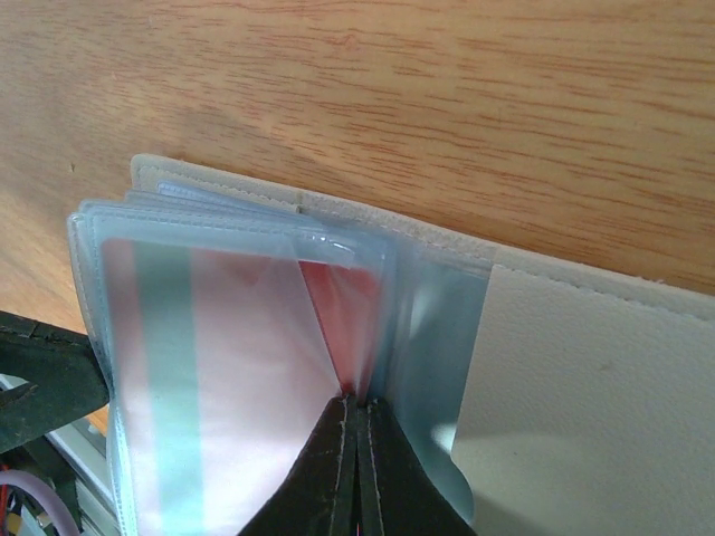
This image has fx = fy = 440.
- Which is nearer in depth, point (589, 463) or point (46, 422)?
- point (589, 463)
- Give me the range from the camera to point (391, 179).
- roughly 8.1 cm
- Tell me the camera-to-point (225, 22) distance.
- roughly 9.4 cm
